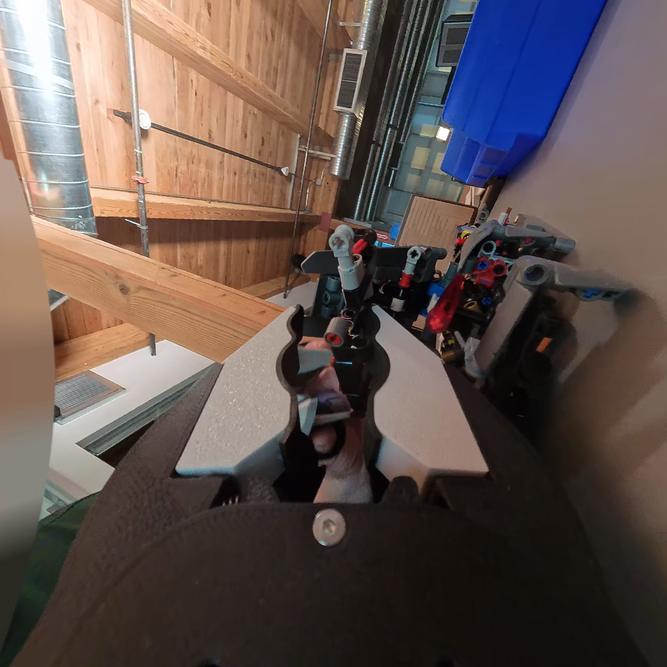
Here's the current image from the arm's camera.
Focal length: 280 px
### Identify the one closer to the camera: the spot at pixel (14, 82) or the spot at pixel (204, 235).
spot at pixel (14, 82)

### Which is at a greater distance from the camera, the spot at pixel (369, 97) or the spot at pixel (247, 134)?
spot at pixel (369, 97)

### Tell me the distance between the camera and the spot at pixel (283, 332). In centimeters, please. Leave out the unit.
11

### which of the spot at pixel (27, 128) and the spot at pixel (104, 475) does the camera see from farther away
spot at pixel (104, 475)

